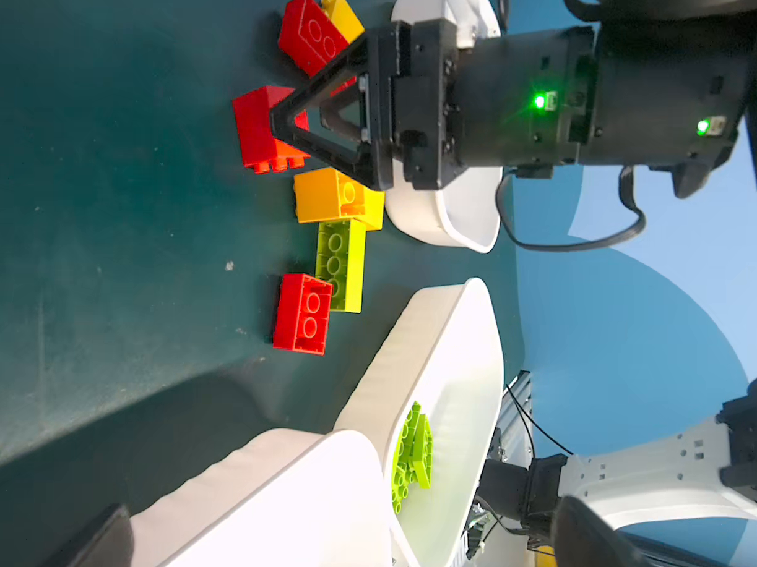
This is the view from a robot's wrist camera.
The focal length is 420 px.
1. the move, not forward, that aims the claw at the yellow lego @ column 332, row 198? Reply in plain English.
You'd go 0.4 cm to the left and 0.5 cm up.
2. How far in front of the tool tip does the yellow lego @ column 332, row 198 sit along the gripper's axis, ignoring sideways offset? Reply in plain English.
20.7 cm more.
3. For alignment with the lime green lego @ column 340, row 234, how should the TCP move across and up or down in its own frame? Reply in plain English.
Aligning the claw with the lime green lego @ column 340, row 234 in the gripper frame takes 0.1 cm to the right and 2.5 cm down.
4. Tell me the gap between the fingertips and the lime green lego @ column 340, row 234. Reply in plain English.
22.5 cm in a straight line.
